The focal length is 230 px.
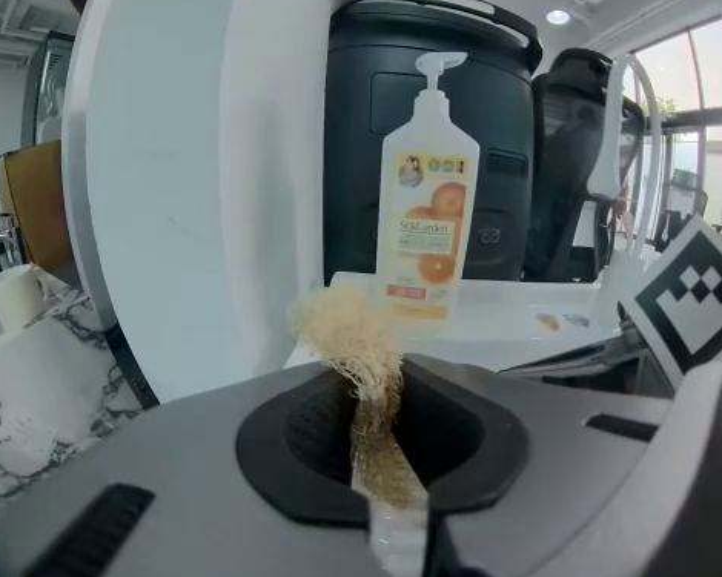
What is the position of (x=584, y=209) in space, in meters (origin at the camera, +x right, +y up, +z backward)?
(0.715, 0.224, -0.523)

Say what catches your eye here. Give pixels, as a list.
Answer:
- loofah [346, 326]

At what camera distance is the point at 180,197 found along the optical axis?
138 millimetres

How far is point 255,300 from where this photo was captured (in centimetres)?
20.1

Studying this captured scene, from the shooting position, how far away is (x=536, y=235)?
2.119ft

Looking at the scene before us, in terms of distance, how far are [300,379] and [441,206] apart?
0.626ft

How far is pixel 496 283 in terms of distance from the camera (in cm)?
32.9

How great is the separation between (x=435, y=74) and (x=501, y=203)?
13.41 inches

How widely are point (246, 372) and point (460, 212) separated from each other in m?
0.250

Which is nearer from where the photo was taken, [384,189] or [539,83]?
[384,189]

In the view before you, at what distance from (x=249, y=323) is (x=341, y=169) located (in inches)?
12.64

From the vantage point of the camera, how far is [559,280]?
2.070 feet

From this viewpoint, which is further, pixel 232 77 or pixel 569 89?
pixel 569 89

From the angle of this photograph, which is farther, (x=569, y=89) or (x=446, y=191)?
(x=569, y=89)

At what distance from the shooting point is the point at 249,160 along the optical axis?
0.155 m

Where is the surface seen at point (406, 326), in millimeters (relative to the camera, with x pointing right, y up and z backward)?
(52, -45, -269)

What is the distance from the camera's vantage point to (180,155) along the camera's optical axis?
0.409 ft

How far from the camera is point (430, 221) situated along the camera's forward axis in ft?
0.696
